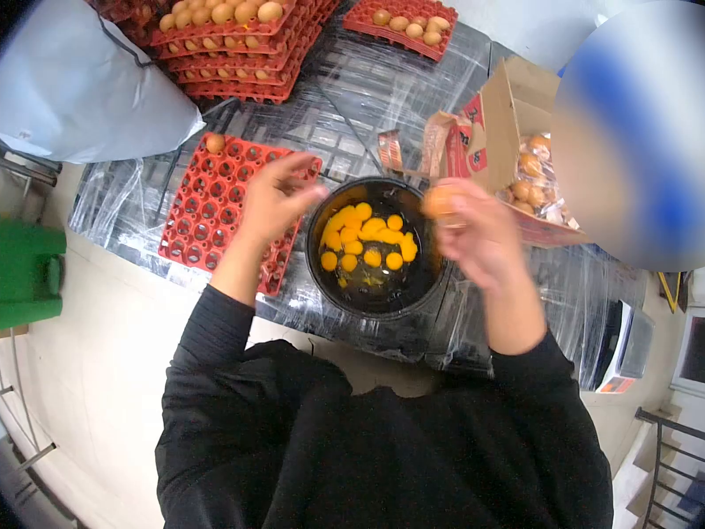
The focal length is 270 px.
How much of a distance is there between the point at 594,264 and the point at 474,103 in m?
0.706

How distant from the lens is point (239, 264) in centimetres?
28.8

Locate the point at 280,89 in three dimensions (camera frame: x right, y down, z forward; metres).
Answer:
(-0.163, -0.393, 0.502)

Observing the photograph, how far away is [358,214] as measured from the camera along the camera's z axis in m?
0.536

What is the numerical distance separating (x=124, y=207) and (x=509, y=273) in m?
0.796

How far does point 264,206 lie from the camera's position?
0.943ft

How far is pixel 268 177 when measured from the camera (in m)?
0.288

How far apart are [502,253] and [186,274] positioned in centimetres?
57.7

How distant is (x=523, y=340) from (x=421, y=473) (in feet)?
0.774

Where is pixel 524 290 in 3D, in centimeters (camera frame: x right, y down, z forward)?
(16.5, 2.4, 22.1)

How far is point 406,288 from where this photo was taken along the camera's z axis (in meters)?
0.527

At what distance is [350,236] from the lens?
1.739 feet

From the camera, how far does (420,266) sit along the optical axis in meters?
0.535

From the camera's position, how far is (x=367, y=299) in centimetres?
52.3

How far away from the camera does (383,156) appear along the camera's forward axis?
562mm

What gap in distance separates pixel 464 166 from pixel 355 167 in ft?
0.808

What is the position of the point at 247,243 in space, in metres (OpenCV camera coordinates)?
(-0.118, -0.024, 0.287)

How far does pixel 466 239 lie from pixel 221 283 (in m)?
0.269
